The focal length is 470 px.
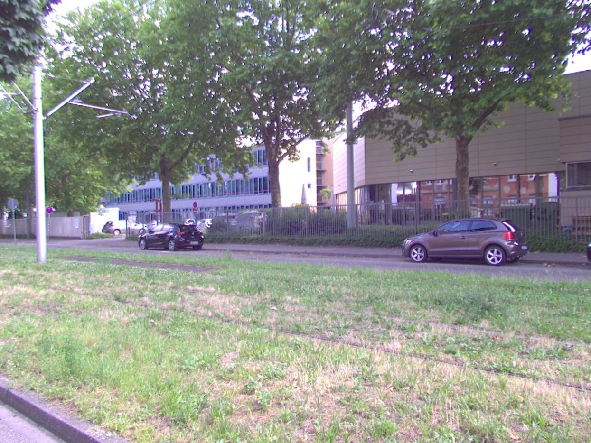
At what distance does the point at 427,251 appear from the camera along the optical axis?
15507 millimetres

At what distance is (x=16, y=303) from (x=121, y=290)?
2.09m

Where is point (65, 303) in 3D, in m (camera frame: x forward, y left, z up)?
(8.25, 4.02, -1.39)

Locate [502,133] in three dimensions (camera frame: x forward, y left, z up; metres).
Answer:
(25.35, -11.08, 4.57)

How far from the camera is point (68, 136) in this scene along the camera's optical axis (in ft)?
104

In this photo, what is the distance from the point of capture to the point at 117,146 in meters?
33.2

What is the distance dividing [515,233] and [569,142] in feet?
26.3

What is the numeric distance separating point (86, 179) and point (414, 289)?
129 feet

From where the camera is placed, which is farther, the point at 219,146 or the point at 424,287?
the point at 219,146

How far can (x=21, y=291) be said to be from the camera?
9.76 metres

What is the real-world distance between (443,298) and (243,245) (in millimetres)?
20535

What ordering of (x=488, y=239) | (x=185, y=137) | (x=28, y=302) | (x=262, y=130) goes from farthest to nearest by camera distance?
1. (x=185, y=137)
2. (x=262, y=130)
3. (x=488, y=239)
4. (x=28, y=302)

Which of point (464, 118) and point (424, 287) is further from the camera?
point (464, 118)

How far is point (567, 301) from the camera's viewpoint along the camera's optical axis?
7356 mm

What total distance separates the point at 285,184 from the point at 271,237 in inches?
1215

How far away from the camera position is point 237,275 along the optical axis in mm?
11780

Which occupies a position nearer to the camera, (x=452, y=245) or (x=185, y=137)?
(x=452, y=245)

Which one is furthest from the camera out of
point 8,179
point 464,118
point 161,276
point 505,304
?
point 8,179

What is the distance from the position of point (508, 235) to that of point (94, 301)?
446 inches

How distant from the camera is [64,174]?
1617 inches

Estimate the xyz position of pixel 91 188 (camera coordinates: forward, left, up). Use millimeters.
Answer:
(47614, 20533, 3223)

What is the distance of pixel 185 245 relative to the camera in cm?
2406

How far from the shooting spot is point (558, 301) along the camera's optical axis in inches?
284
